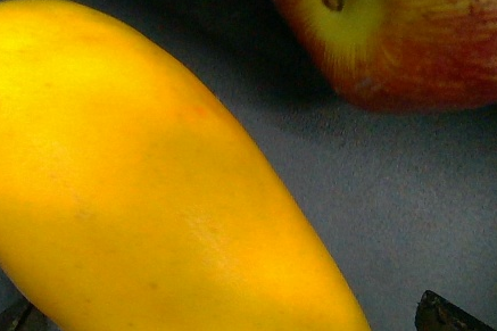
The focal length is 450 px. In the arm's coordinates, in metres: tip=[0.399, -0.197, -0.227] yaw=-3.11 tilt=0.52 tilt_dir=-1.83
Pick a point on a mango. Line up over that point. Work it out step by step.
Mango: at (150, 231)
Where the gripper would land: (220, 302)
Gap right in the image: about -0.018 m
Gap up in the image: about 0.019 m
Image right, in the arm's axes = (cos(yaw), sin(yaw)) = (cos(-3.11), sin(-3.11)) = (-1.000, -0.032)
Image up, in the arm's axes = (-sin(yaw), cos(yaw)) = (0.032, -1.000)
Move = gap right * image right + gap up * image up = -0.018 * (-1.000, -0.032) + 0.019 * (0.032, -1.000) = (0.019, -0.018) m
Goal = tip + move = (0.399, -0.197) + (0.019, -0.018) = (0.418, -0.215) m
Length of the move = sqrt(0.019^2 + (-0.018)^2) = 0.026 m
Already lined up (within 0.02 m)? 0.026 >= 0.02, so no
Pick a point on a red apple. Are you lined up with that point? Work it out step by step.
Red apple: at (412, 13)
Where the gripper would land: (220, 302)
Gap right in the image: about 0.026 m
Gap up in the image: about 0.056 m
Image right, in the arm's axes = (cos(yaw), sin(yaw)) = (cos(-3.11), sin(-3.11)) = (-1.000, -0.032)
Image up, in the arm's axes = (-sin(yaw), cos(yaw)) = (0.032, -1.000)
Move = gap right * image right + gap up * image up = 0.026 * (-1.000, -0.032) + 0.056 * (0.032, -1.000) = (-0.024, -0.057) m
Goal = tip + move = (0.399, -0.197) + (-0.024, -0.057) = (0.375, -0.254) m
Length of the move = sqrt((-0.024)^2 + (-0.057)^2) = 0.062 m
Lined up (within 0.02 m)? 0.062 >= 0.02, so no
